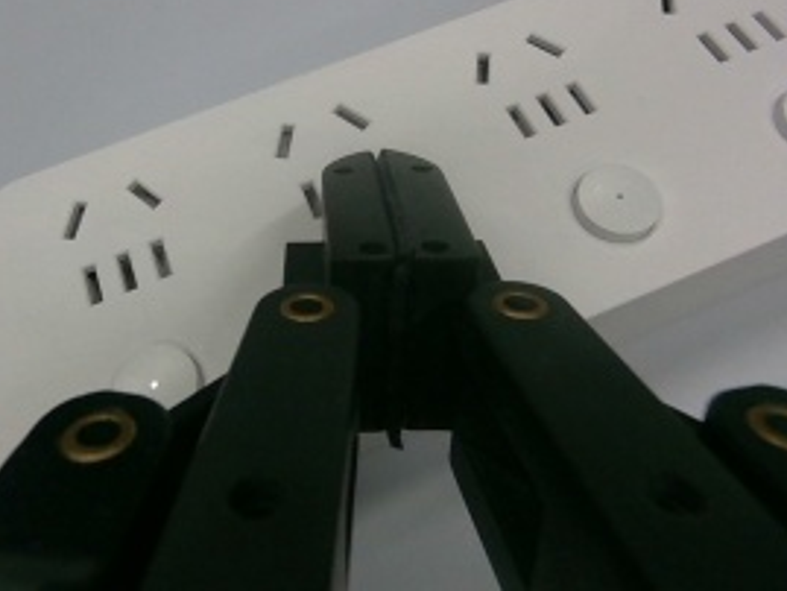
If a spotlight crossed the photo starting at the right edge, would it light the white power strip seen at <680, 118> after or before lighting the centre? before
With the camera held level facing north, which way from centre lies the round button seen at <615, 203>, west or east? east
